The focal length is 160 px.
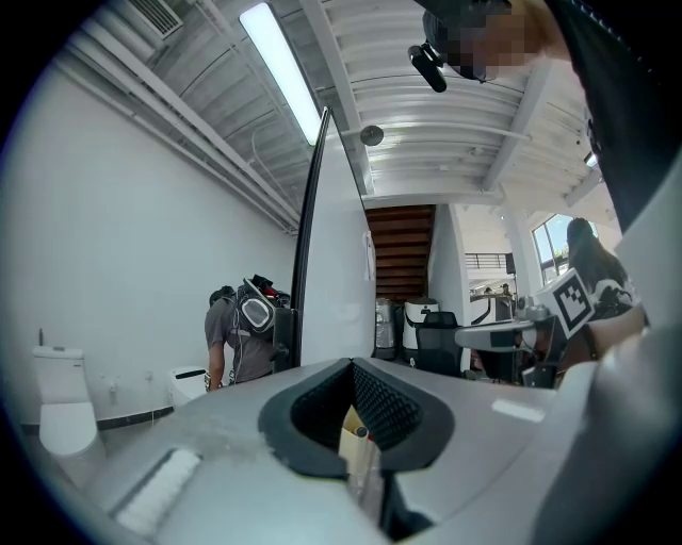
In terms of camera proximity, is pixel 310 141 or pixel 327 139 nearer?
pixel 327 139

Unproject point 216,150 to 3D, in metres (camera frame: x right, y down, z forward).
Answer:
(-1.368, -1.328, 1.182)

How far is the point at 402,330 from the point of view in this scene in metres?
2.744

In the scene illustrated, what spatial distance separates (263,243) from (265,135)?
1.616 metres

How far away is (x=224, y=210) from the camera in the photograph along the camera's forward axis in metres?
1.775

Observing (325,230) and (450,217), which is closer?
(325,230)

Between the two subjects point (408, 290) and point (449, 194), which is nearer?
point (449, 194)

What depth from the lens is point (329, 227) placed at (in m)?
0.356

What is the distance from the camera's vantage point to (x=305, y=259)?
24.4 cm

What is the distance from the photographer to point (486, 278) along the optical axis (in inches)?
163.05

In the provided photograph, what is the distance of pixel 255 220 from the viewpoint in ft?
7.599

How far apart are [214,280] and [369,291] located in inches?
74.38

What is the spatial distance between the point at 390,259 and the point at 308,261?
3051 millimetres

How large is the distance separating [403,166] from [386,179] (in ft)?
1.007

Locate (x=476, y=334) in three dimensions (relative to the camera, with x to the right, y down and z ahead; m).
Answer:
(0.158, 0.072, 0.154)

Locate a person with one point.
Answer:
(243, 335)

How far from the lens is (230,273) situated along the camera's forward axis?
6.258 feet

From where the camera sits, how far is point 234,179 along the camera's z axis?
1.652 metres
